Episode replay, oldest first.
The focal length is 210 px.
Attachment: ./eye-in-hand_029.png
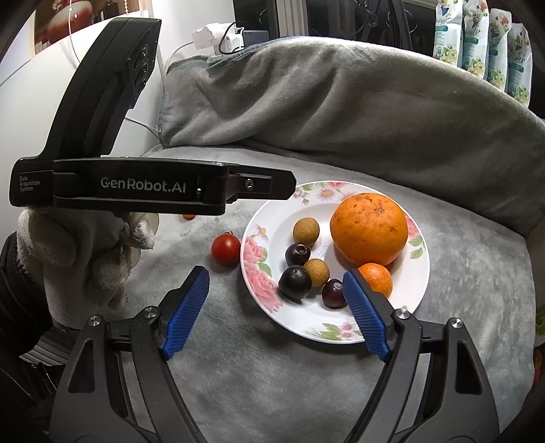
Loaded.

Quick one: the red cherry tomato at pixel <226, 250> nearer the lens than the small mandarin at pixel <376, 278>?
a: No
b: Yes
a: No
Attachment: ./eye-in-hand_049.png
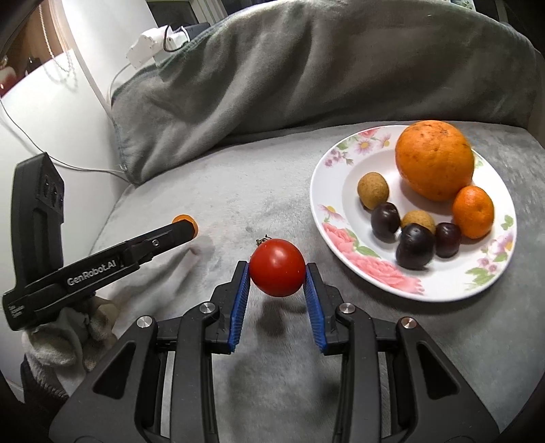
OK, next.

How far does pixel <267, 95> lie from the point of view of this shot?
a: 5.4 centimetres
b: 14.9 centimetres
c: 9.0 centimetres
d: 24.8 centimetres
d: 24.8 centimetres
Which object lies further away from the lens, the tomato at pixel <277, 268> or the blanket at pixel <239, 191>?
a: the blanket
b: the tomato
a: the blanket
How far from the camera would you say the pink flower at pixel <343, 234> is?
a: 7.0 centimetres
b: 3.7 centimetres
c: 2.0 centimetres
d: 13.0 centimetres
d: 13.0 centimetres
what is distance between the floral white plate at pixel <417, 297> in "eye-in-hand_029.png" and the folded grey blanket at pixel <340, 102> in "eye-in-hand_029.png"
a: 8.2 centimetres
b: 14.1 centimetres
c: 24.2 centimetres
c: 24.2 centimetres
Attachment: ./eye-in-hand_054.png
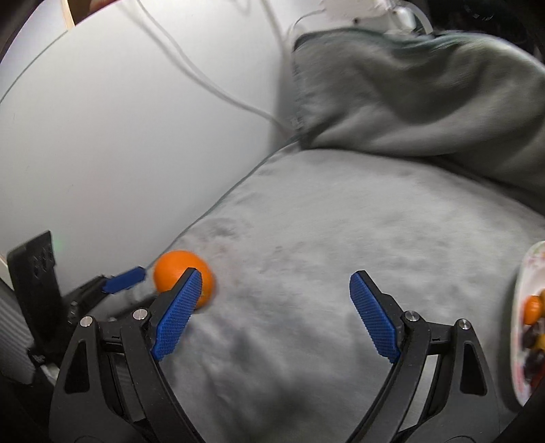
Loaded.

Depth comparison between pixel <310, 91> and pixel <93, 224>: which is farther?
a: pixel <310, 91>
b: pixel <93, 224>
a: pixel <310, 91>
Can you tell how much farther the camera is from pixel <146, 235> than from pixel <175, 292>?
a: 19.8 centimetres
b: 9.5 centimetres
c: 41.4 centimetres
a: 19.8 centimetres
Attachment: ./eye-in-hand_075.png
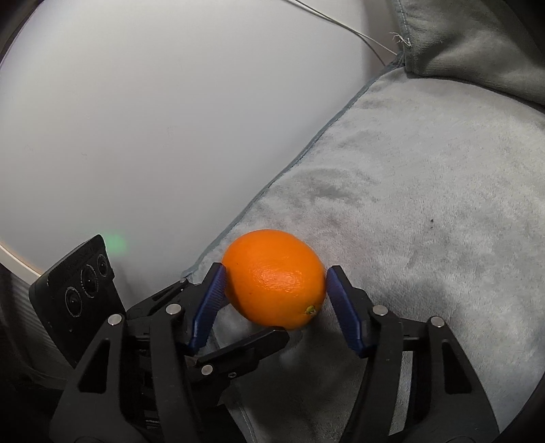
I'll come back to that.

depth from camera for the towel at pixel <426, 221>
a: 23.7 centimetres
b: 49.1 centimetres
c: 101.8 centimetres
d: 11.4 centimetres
d: 11.4 centimetres
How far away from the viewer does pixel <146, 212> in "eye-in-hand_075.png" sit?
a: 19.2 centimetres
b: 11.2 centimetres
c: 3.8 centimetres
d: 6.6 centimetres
a: 19.2 centimetres
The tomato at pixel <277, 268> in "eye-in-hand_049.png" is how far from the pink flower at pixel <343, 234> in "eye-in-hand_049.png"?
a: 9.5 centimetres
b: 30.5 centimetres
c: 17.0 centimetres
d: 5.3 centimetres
d: 5.3 centimetres
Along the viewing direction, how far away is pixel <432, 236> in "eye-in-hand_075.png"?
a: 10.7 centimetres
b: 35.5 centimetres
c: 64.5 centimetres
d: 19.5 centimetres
a: 10.7 centimetres
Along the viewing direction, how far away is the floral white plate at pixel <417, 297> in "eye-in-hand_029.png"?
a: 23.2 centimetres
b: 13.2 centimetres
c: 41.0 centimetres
b: 13.2 centimetres
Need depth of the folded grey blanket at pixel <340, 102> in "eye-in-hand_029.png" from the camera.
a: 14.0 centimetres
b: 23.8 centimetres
b: 23.8 centimetres
